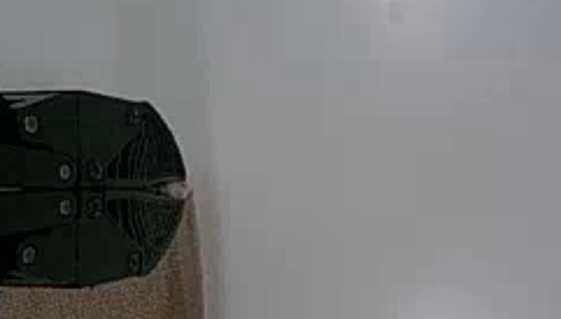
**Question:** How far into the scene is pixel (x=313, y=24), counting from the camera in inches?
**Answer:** 11.6

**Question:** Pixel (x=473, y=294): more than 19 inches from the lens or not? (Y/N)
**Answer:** N

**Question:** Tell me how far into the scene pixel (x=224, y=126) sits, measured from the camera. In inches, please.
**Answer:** 10.8

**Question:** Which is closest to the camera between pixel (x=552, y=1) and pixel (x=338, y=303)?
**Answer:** pixel (x=338, y=303)

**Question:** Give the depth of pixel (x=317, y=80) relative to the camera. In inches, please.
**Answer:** 11.5

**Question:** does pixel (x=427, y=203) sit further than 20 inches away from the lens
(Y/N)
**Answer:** N

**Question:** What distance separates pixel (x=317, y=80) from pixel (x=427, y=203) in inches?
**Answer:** 4.2

